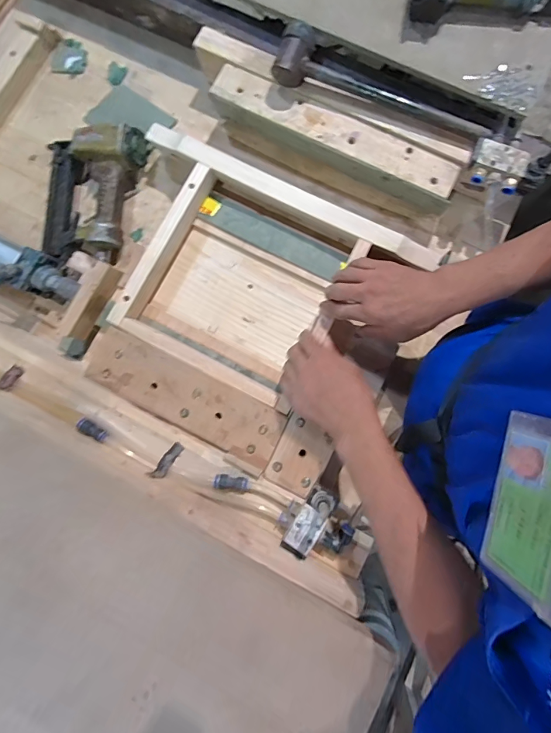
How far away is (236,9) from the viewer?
1.773ft

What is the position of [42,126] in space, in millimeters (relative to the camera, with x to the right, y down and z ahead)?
(-415, -436, 691)

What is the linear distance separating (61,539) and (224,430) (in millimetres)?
205

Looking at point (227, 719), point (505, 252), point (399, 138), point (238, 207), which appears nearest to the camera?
point (505, 252)

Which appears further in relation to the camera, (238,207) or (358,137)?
(238,207)

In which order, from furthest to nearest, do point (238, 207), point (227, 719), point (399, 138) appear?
1. point (238, 207)
2. point (399, 138)
3. point (227, 719)

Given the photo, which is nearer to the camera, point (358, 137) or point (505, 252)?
point (505, 252)

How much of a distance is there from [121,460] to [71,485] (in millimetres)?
59

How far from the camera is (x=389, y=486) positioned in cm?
42.4

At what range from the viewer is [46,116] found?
27.18 inches

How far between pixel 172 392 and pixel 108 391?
0.086 m

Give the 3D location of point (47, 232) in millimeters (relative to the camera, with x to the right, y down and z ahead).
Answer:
(-365, -225, 653)

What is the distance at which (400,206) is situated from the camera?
0.594 meters

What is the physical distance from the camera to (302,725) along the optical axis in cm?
46.6

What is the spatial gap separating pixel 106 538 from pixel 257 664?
0.207 meters

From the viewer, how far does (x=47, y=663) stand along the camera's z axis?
19.46 inches

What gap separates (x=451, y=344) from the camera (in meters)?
0.477

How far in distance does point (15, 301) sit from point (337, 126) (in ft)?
1.915

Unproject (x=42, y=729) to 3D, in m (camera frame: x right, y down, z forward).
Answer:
(-0.230, 0.359, 0.496)

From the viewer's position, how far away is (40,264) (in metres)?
0.602

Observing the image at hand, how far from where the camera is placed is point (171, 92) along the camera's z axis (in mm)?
652

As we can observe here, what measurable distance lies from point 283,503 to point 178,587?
141mm

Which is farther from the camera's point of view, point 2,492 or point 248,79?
point 248,79
